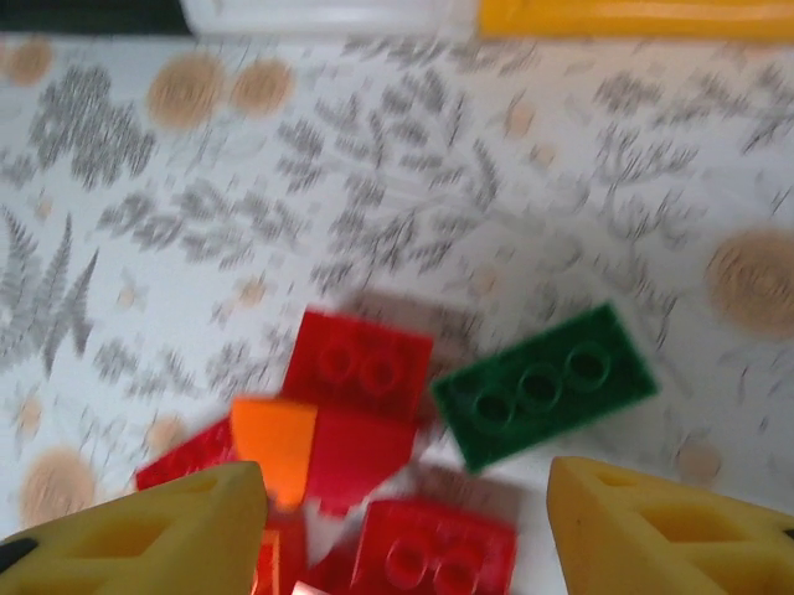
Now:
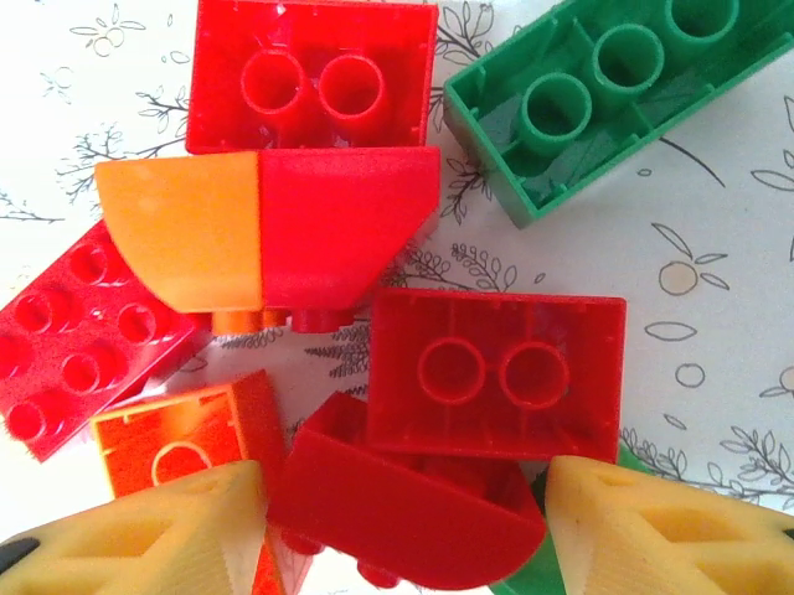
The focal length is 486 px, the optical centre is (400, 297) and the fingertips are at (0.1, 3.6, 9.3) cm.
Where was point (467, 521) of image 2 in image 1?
out of view
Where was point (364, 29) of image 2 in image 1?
[392, 341]
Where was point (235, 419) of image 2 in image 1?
[275, 560]
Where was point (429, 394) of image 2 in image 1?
[389, 581]
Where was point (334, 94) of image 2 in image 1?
[369, 374]
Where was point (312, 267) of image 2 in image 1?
[335, 479]
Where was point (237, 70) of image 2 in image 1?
[318, 351]
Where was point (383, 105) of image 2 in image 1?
[394, 387]
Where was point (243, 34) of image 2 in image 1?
[325, 332]
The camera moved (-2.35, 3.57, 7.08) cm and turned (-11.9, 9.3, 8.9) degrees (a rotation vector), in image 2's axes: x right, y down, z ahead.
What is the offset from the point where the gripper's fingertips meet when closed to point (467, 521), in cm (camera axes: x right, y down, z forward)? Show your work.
Same point in image 1: out of view, so can't triangulate
Depth by eye: about 8.5 cm
Right of the camera = (x - centre x) * depth / focal length = (467 - 400) * 8.5 / 486 = 1.2 cm
Down from the camera = (y - centre y) * depth / focal length = (521 - 297) * 8.5 / 486 = 3.9 cm
From the fingertips = (right, down, depth) - fingertips = (1.2, 3.9, 8.5) - (0.1, 3.6, 9.3) = (1.1, 0.3, -0.8) cm
If I closed now, would that point be between the fingertips? yes
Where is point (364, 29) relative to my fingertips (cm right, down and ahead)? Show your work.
Same point in image 1: (392, 341)
Lens distortion: small
Corrected for the turn = (392, 341) rotated by (11.9, -9.3, -8.9) degrees = (311, 247)
Shift in y = 247 - 29 = 218 px
Pixels from centre = 247 - 297 = -50 px
Depth = (focal length * move down - pixels from centre * move ahead) / shift = (486 * 3.57 - (-50) * 7.08) / 218 = (1735.02 - (-354)) / 218 = 2089.02 / 218 = 9.6 cm
Right of the camera = (x - centre x) * depth / focal length = (364 - 400) * 9.6 / 486 = -0.7 cm
Down from the camera = (y - centre y) * depth / focal length = (29 - 297) * 9.6 / 486 = -5.3 cm
From the fingertips = (right, down, depth) - fingertips = (-0.7, -5.3, 9.6) - (0.1, 3.6, 9.3) = (-0.8, -8.9, 0.3) cm
If I closed now, would that point be between the fingertips? no
